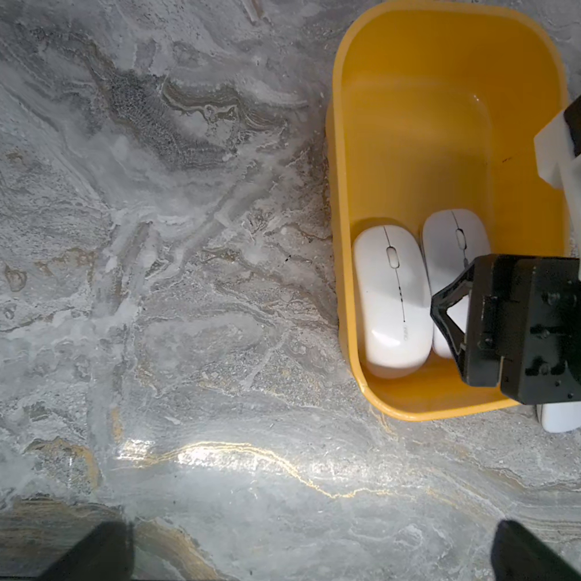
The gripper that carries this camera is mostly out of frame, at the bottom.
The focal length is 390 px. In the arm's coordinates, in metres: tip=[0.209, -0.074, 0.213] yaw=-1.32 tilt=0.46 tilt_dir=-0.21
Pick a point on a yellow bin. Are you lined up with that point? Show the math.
Yellow bin: pixel (425, 119)
Going straight down, the gripper lands at: (255, 383)
Gap right in the picture ≈ 0.136 m
Gap up in the picture ≈ 0.193 m
Picture right, in the arm's axes = (cos(yaw), sin(yaw)) = (cos(-1.32), sin(-1.32)) = (0.248, -0.969)
Picture up, in the arm's axes = (-sin(yaw), cos(yaw)) = (0.969, 0.248)
Move = gap right * picture right + gap up * picture up = 0.136 * (0.248, -0.969) + 0.193 * (0.969, 0.248) = (0.221, -0.084) m
Target = tip + move = (0.209, -0.074) + (0.221, -0.084) = (0.430, -0.158) m
Distance to move = sqrt(0.221^2 + (-0.084)^2) = 0.236 m
Lined up (within 0.02 m)? 0.236 >= 0.02, so no
